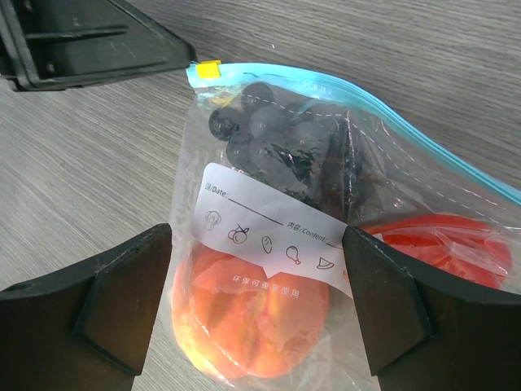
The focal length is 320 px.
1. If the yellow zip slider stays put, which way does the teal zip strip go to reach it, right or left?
left
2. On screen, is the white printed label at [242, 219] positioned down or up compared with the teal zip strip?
down
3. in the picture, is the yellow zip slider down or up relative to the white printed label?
up
